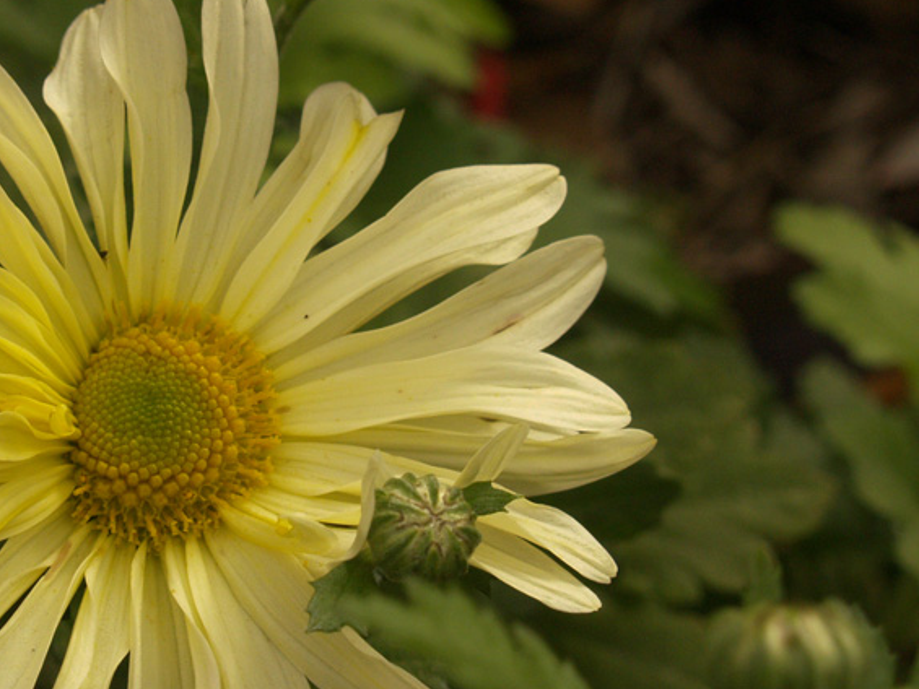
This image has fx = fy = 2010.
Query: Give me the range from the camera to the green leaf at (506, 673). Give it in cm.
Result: about 13.9 cm
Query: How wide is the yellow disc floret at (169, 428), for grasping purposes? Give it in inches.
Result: about 0.7 in
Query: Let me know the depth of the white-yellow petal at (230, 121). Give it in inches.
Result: about 6.6 in
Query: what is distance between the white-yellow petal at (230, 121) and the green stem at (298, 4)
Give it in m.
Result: about 0.014 m
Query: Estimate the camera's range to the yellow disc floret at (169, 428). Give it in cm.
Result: about 17.1 cm
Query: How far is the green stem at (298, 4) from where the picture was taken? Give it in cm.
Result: about 17.5 cm
